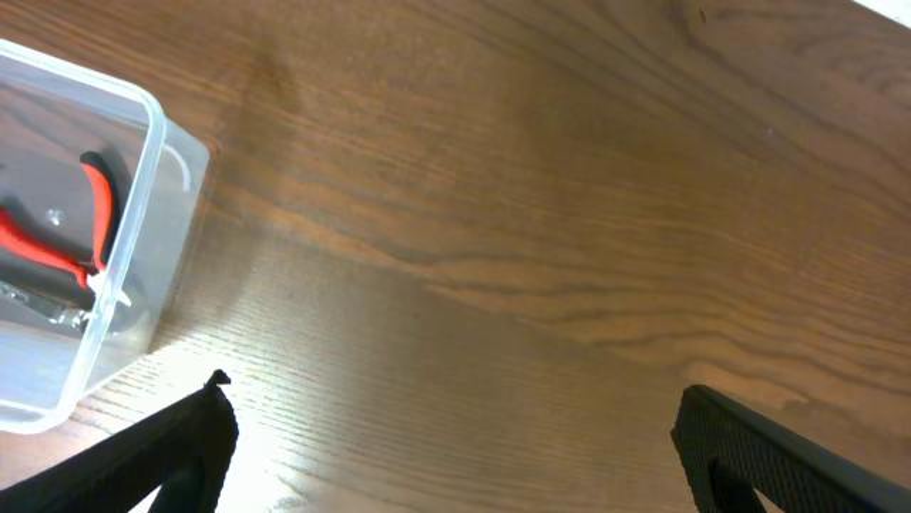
**How far sideways must you move the gripper to be aligned with the pliers? Tell me briefly.**
0.248 m left.

**Give the sideways, vertical and forward/back distances from the fingertips to the container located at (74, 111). Reply in plain English.**
To get to the container: 0.263 m left, 0.029 m up and 0.256 m forward.

**Along the gripper's forward direction, how far do the fingertips have left to the pliers? Tell me briefly.**
Roughly 0.205 m.

